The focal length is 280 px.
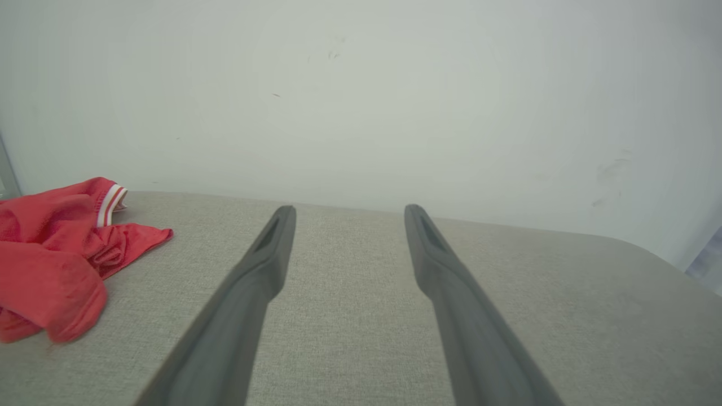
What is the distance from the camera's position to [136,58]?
0.512 meters

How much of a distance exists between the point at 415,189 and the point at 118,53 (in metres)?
0.673

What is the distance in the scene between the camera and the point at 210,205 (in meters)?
0.442

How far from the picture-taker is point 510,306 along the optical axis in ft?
1.042

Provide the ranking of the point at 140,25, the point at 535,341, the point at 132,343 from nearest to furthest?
1. the point at 132,343
2. the point at 535,341
3. the point at 140,25

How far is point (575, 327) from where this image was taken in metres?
0.304

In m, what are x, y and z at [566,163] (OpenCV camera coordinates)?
(0.510, -0.077, 0.675)

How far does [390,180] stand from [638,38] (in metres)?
0.621

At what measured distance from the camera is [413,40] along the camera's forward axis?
537 millimetres

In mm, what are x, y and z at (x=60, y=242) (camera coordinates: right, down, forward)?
(-270, 44, 233)

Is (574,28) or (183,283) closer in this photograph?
(183,283)

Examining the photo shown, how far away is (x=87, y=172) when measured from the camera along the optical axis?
595mm

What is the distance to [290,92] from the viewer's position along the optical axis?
0.560 m

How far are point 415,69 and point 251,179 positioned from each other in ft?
1.401

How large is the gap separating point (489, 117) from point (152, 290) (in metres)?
0.658

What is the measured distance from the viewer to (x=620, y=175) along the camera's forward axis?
70.2 centimetres

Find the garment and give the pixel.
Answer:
(51, 254)
